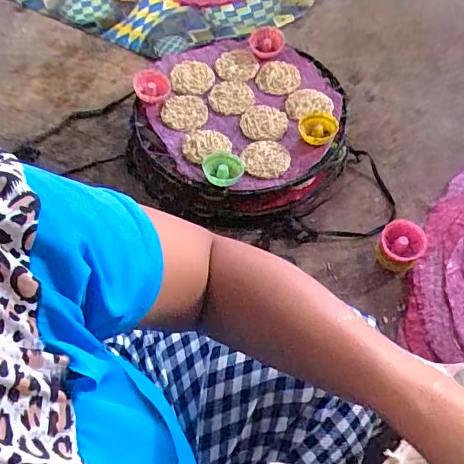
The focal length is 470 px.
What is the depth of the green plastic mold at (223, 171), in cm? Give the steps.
Edge pixels: (201, 167), (244, 167)
Real span ≈ 6.6 cm
Span in pixels = 244 - 201 = 43 px
Depth = focal length · real span / span in pixels = 470 · 6.6 / 43 = 72.1 cm
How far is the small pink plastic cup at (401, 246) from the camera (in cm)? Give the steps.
Edge pixels: (400, 219), (401, 273)
Real span ≈ 8.2 cm
Span in pixels = √((401 - 400)² + (273 - 219)²) = 54 px
Depth = focal length · real span / span in pixels = 470 · 8.2 / 54 = 71.4 cm
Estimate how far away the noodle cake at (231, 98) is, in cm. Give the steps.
Edge pixels: (207, 98), (255, 98)
Real span ≈ 8.2 cm
Span in pixels = 255 - 207 = 48 px
Depth = focal length · real span / span in pixels = 470 · 8.2 / 48 = 80.3 cm
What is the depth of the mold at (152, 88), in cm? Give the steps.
Edge pixels: (133, 86), (171, 86)
Real span ≈ 6.6 cm
Span in pixels = 171 - 133 = 38 px
Depth = focal length · real span / span in pixels = 470 · 6.6 / 38 = 81.6 cm
